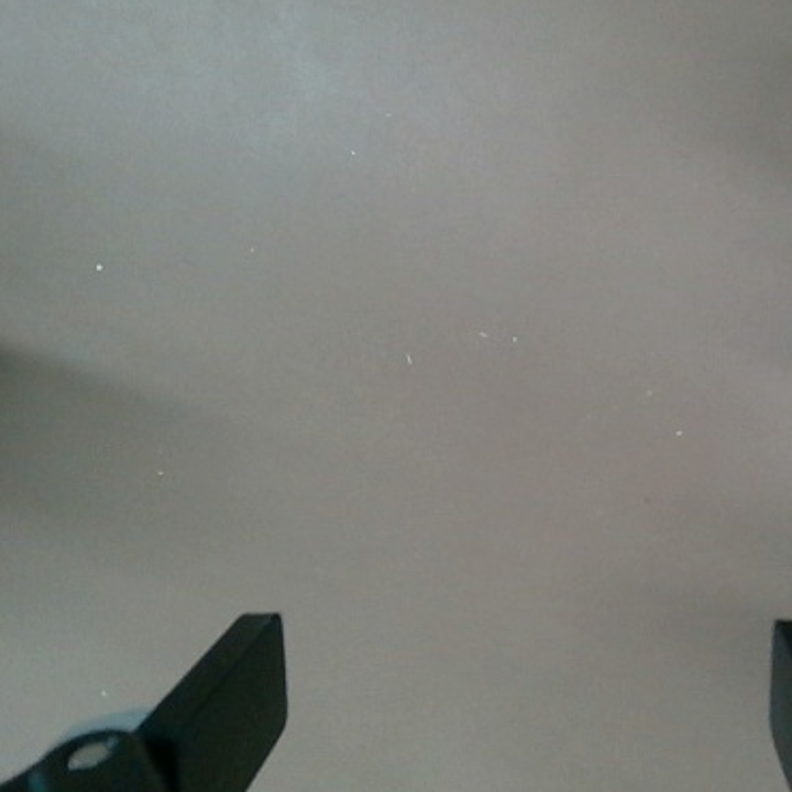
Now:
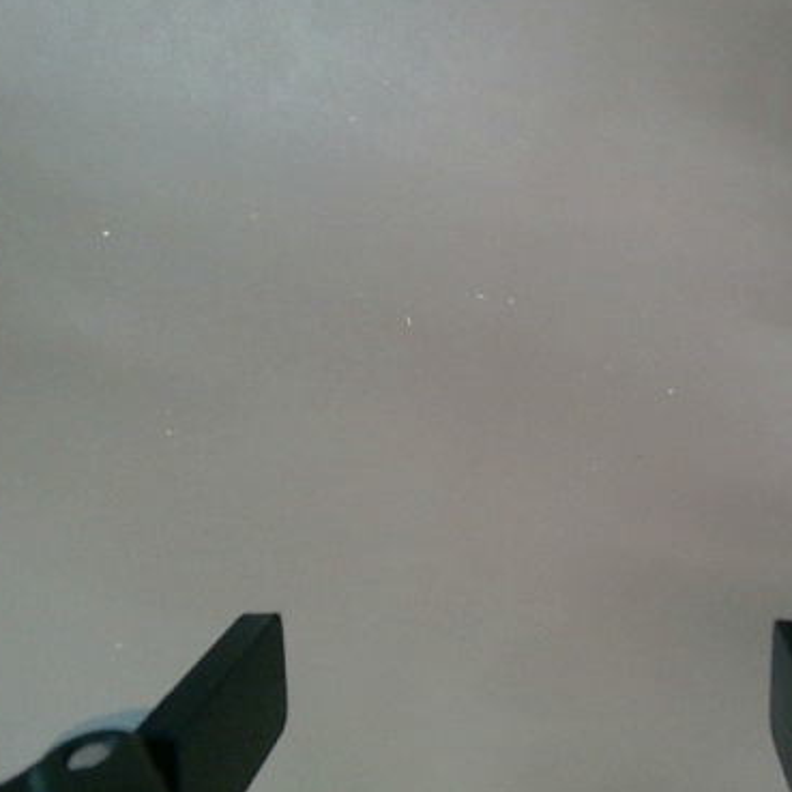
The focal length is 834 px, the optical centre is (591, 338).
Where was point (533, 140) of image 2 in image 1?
[539, 175]
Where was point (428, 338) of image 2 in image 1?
[429, 377]
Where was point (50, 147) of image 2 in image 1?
[43, 179]
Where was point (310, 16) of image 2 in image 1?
[311, 48]
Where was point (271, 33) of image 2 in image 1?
[272, 65]
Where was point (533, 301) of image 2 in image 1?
[537, 340]
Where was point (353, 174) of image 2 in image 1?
[353, 209]
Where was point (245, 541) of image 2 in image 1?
[237, 587]
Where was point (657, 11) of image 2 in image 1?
[667, 45]
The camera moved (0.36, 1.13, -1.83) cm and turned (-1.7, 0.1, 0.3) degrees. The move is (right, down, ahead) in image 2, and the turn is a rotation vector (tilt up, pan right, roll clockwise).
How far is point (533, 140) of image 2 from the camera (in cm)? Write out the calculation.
In image 1: (539, 175)
Lens distortion: small
Without the rotation = (539, 175) rotated by (1.7, -0.1, -0.3) degrees = (536, 149)
Disparity in y = 149 - 140 = 9 px, too small to triangulate
Depth by eye ≈ 57.8 cm
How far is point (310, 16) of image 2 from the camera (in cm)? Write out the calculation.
In image 1: (311, 48)
Lens distortion: small
Without the rotation = (311, 48) rotated by (1.7, -0.1, -0.3) degrees = (305, 21)
Disparity in x = 305 - 310 = -5 px, too small to triangulate
Depth by eye ≈ 56.7 cm
